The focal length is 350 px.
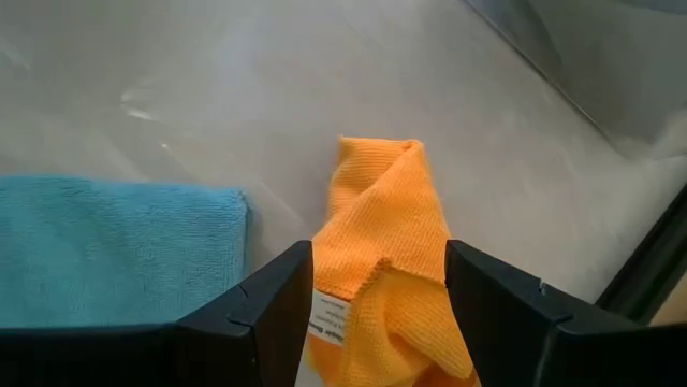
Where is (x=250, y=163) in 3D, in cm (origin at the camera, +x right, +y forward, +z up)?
(-6.5, 22.7, 2.1)

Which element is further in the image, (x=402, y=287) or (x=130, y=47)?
(x=130, y=47)

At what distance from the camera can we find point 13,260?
180 mm

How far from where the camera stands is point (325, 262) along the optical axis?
0.167 m

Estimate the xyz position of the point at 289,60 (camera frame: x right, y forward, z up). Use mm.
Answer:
(-42, 239, 92)

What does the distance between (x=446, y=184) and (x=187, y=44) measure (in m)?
0.198

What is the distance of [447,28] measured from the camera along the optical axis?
9.84 inches

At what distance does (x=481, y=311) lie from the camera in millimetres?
83

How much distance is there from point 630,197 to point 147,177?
320 mm

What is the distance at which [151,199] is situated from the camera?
0.640ft

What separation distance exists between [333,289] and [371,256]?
0.95 inches

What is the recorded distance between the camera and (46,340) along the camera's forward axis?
0.036 m

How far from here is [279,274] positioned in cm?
8.0

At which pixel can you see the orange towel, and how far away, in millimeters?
[383, 258], 166 millimeters

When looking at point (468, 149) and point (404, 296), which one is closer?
point (404, 296)

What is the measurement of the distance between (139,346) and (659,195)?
309 mm

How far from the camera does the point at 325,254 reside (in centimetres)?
16.9

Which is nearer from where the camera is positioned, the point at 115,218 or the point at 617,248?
the point at 115,218
